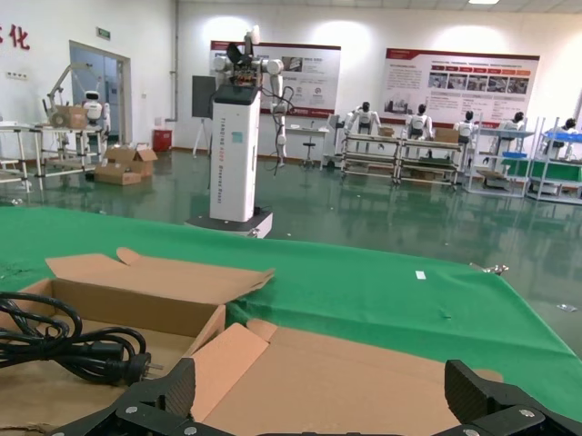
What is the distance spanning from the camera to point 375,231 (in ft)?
11.692

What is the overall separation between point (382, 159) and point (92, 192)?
4.255 metres

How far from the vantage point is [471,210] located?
457.6 centimetres

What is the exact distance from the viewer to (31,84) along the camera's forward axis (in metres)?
4.676

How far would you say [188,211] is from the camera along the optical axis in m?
3.809

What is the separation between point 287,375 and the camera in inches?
15.08

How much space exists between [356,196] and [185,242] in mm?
4192

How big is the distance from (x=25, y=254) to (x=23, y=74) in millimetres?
5302

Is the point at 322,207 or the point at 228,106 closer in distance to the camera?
the point at 228,106

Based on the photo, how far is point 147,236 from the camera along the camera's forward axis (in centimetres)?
80.4

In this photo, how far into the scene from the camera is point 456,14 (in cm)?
571.1

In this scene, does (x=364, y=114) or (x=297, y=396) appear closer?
(x=297, y=396)

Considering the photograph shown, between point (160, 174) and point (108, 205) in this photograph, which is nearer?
point (108, 205)

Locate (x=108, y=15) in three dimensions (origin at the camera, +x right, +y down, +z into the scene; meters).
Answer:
(-2.877, -3.196, 5.499)

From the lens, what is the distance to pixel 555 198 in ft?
17.163

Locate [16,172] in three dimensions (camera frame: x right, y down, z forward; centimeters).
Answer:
(-331.4, -57.8, 422.7)

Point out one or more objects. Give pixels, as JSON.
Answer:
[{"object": "single cord", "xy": [82, 350]}]

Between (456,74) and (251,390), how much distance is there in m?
6.679
